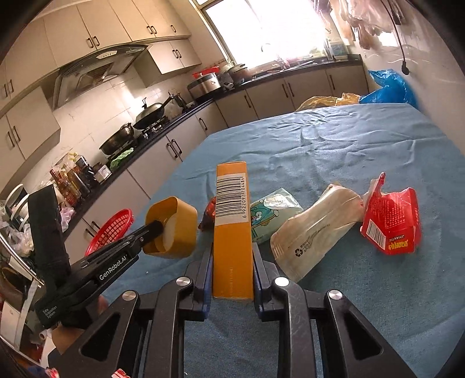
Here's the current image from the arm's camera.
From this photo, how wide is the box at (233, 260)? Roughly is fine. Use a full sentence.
In reality, the box at (233, 260) is 2 cm wide.

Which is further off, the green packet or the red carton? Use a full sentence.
When the green packet and the red carton are compared by camera distance, the farther is the green packet.

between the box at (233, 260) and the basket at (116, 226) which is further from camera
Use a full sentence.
In this photo, of the box at (233, 260) and the basket at (116, 226), the more distant one is the basket.

